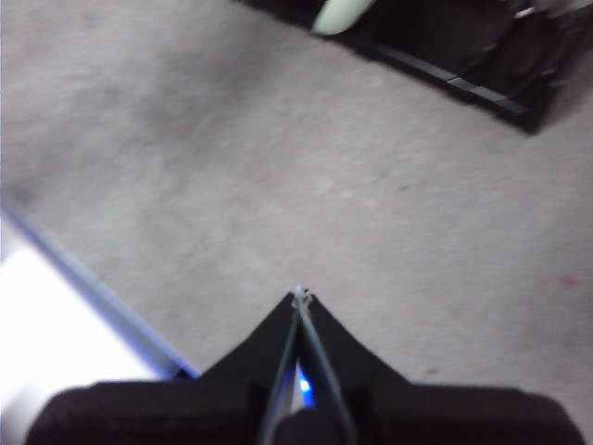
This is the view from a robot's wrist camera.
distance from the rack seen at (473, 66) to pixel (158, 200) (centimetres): 34.9
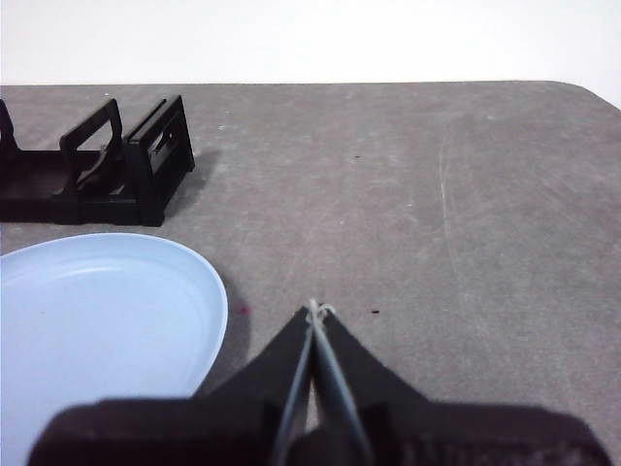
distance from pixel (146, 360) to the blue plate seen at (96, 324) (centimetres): 5.0
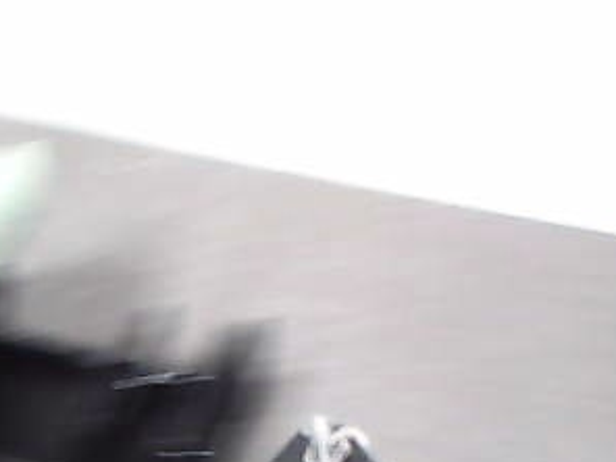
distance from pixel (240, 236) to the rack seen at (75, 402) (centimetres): 21.6
